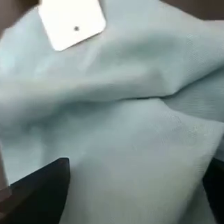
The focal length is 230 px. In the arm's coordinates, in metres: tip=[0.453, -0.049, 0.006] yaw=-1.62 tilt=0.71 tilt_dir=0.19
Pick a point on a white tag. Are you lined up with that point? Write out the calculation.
White tag: pixel (73, 24)
Going straight down, the gripper lands at: (137, 166)
Error right in the image ~ -0.038 m
Error up in the image ~ 0.091 m
Image right, in the arm's axes = (cos(yaw), sin(yaw)) = (cos(-1.62), sin(-1.62)) = (-0.049, -0.999)
Image up, in the arm's axes = (-sin(yaw), cos(yaw)) = (0.999, -0.049)
Move = error right * image right + error up * image up = -0.038 * (-0.049, -0.999) + 0.091 * (0.999, -0.049) = (0.093, 0.034) m
Goal = tip + move = (0.453, -0.049) + (0.093, 0.034) = (0.546, -0.015) m
Length of the move = sqrt(0.093**2 + 0.034**2) = 0.099 m
Lined up (within 0.02 m)? 0.099 >= 0.02, so no
